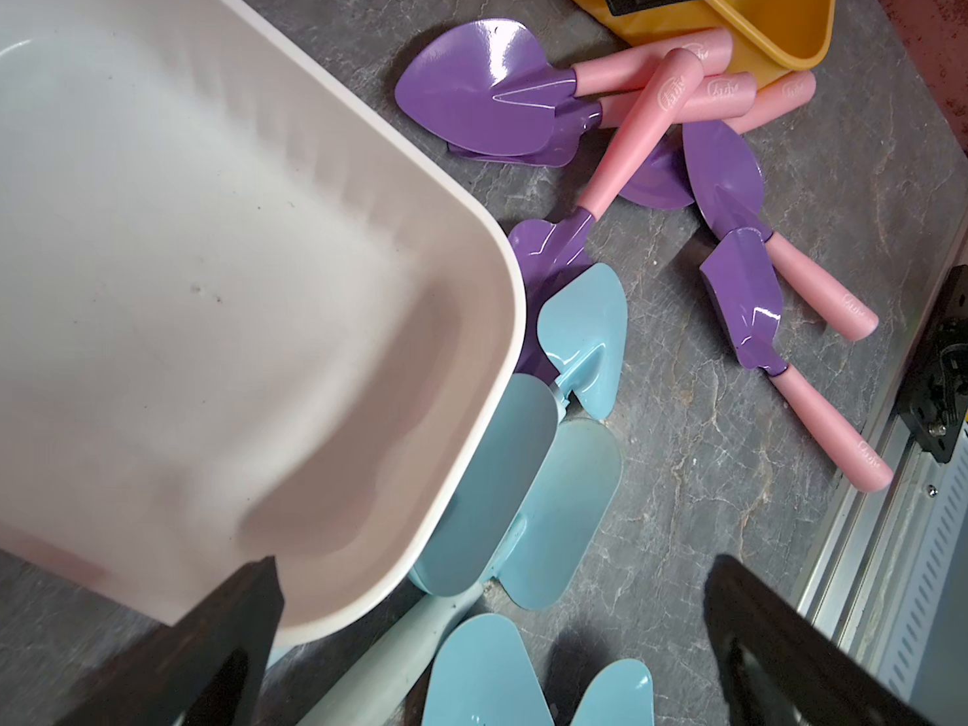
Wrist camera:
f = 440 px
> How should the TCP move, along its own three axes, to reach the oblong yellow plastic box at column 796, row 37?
22.3 centimetres right, 12.1 centimetres up, 31.0 centimetres forward
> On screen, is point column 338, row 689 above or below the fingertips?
below
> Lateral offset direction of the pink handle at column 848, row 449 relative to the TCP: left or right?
right
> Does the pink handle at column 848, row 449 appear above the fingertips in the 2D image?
yes
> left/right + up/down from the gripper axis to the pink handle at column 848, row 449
25.7 centimetres right, 12.4 centimetres down
